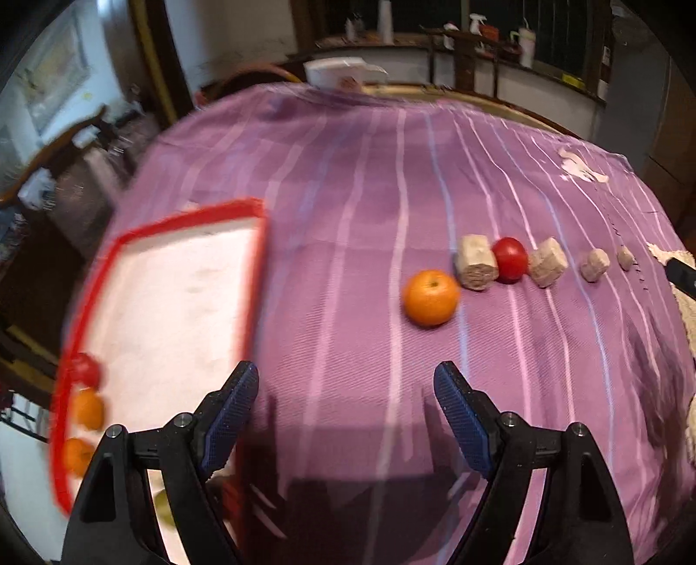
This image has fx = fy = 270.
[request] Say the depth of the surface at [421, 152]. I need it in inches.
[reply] 11.5 inches
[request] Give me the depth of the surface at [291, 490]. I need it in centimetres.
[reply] 11.5 centimetres
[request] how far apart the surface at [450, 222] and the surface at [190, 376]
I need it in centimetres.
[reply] 24.0 centimetres
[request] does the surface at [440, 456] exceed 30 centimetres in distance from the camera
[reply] no
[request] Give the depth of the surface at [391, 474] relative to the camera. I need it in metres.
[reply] 0.118 metres
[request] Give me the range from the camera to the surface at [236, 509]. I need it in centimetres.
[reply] 9.7 centimetres
